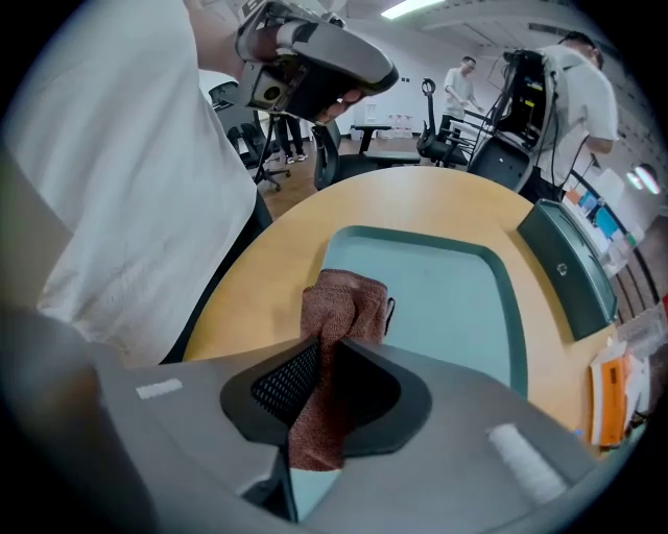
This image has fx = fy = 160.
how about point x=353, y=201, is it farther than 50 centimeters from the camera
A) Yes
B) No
B
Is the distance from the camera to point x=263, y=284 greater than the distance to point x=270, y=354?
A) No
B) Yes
B
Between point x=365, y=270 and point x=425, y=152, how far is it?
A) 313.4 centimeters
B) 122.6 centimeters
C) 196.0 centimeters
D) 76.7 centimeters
C
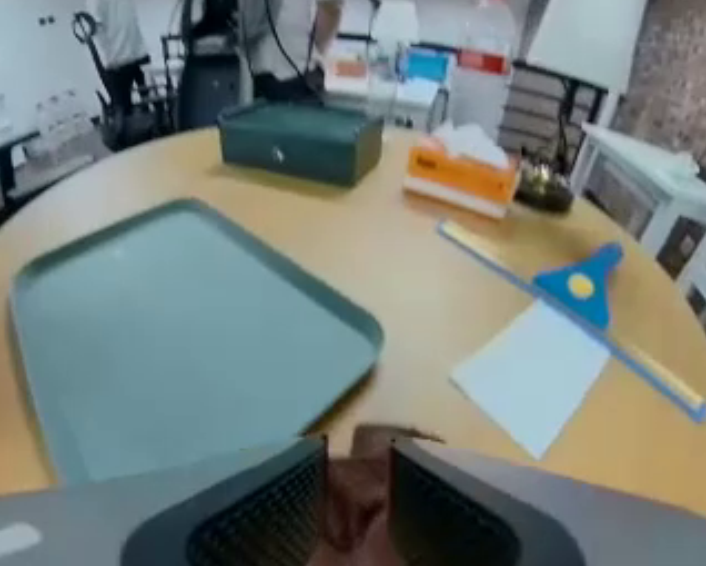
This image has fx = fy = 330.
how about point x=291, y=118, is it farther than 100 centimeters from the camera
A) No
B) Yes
A
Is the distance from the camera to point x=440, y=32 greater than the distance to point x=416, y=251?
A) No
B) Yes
B
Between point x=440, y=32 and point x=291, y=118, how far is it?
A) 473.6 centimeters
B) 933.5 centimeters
A
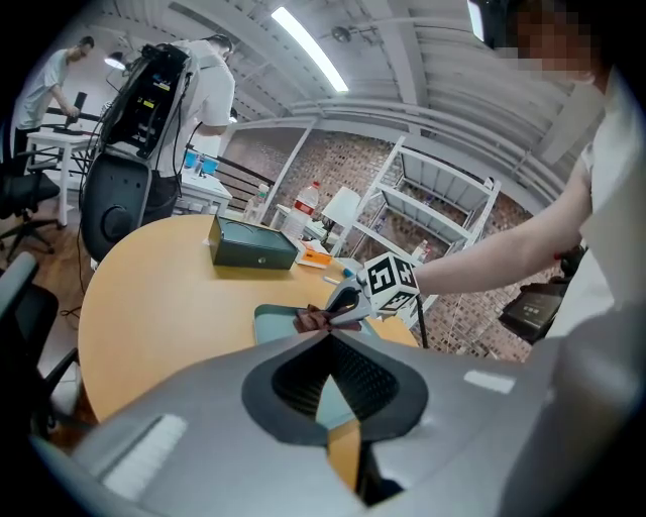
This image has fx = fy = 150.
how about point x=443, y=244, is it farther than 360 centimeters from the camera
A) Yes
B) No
B
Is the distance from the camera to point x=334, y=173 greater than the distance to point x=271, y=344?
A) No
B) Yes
B
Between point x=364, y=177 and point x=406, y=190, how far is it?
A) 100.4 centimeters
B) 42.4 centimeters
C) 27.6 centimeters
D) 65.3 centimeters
D
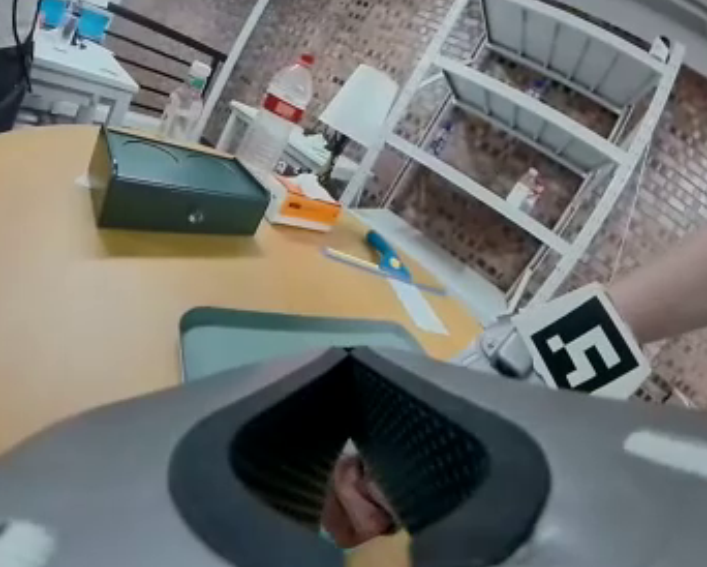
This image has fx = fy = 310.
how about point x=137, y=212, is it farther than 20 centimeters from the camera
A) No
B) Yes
B
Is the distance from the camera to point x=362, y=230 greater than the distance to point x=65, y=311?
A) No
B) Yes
B
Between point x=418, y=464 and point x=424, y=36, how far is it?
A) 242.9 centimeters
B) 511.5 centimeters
A
